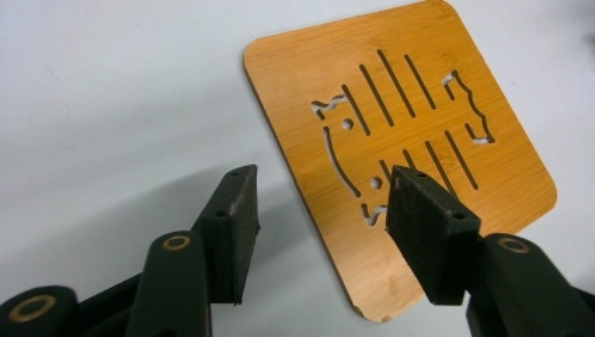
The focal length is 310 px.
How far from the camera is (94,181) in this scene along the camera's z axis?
118 mm

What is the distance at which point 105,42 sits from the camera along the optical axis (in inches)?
5.18

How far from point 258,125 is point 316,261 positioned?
0.066m

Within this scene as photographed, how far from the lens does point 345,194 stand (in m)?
0.139

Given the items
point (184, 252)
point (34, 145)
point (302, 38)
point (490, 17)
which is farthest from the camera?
point (490, 17)

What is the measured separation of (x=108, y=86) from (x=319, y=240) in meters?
0.111

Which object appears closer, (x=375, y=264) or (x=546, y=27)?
(x=375, y=264)

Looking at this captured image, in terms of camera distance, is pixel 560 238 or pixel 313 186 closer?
pixel 313 186

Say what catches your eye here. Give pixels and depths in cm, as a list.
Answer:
- wooden mat (400, 141): 15.4 cm

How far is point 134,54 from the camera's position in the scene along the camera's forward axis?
134mm

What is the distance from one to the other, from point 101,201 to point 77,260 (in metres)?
0.022

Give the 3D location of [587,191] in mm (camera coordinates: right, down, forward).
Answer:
(176, 14, 184)

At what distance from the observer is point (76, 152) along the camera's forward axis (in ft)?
0.389

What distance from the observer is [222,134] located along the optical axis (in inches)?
5.31

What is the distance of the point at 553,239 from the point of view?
169 millimetres

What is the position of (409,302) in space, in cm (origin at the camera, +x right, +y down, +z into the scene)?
(4.9, 5.9, 13.5)

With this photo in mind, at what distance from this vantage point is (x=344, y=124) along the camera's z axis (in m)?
0.151

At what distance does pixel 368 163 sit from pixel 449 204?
0.072 meters
